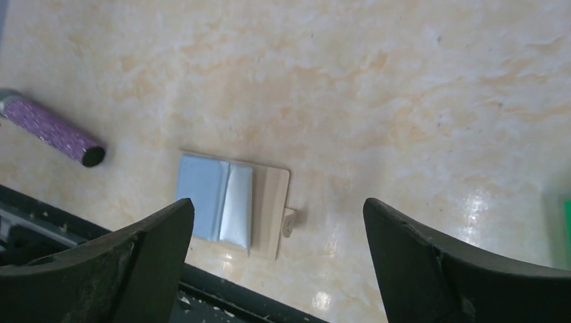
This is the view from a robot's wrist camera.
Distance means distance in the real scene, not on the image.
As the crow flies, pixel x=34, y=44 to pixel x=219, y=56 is 0.38 m.
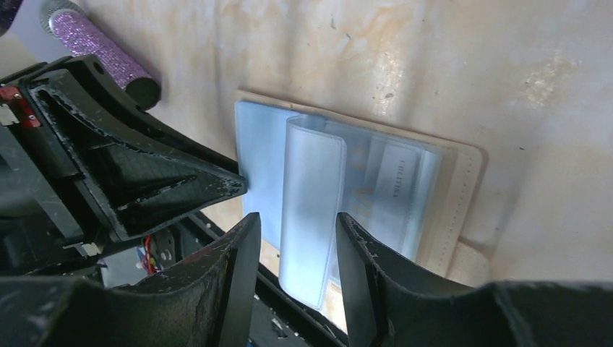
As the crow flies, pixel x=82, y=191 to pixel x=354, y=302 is 0.16 m.
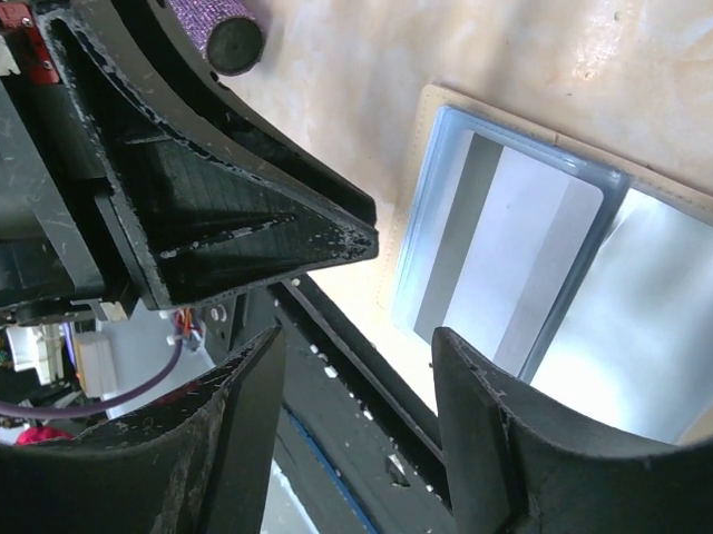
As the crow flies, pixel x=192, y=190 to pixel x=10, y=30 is 0.06 m.
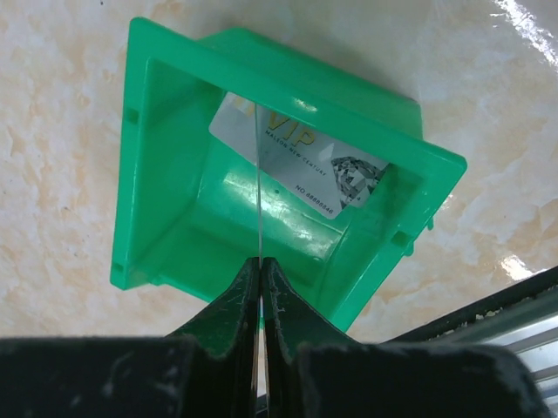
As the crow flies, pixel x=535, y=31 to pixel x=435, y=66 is 0.04 m.
